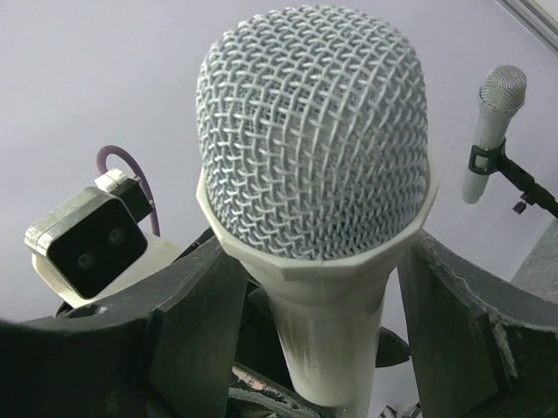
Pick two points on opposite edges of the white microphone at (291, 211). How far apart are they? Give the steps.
Real size ~ 4.9 cm
Endpoints: (204, 211), (428, 211)
Size in the image = 428 - 204 = 224 px
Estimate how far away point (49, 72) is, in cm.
66.0
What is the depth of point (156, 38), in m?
0.683
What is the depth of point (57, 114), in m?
0.663
